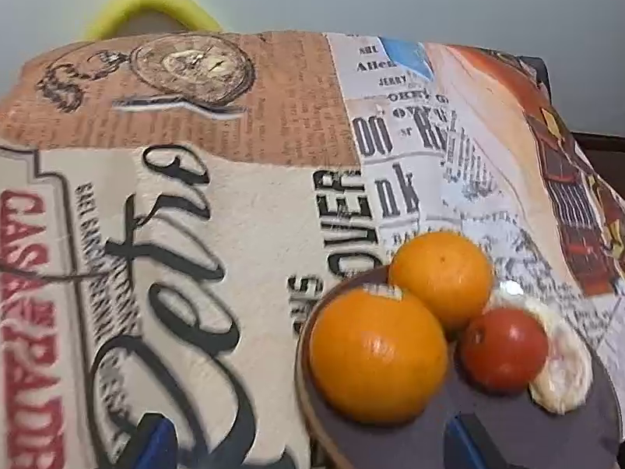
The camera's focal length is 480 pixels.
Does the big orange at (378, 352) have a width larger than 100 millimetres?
no
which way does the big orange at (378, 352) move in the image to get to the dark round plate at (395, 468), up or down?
down
